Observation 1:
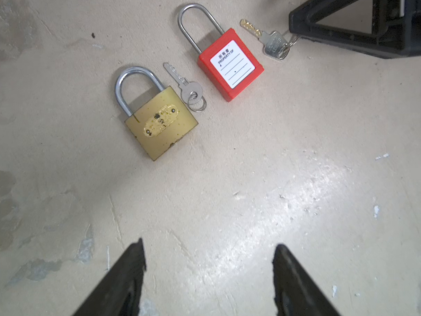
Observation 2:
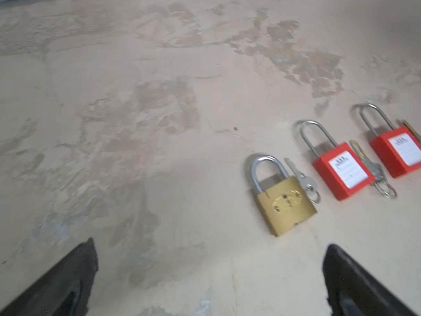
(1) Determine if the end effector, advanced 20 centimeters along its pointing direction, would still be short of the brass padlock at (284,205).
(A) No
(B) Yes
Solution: A
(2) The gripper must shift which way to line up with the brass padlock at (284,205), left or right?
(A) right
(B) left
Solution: A
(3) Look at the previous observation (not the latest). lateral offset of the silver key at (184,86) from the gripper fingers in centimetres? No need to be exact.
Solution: Left by 2 centimeters
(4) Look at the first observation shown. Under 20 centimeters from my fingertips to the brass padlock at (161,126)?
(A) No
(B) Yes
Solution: B
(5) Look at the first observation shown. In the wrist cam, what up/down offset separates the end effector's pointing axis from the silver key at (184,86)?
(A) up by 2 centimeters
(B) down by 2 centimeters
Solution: A
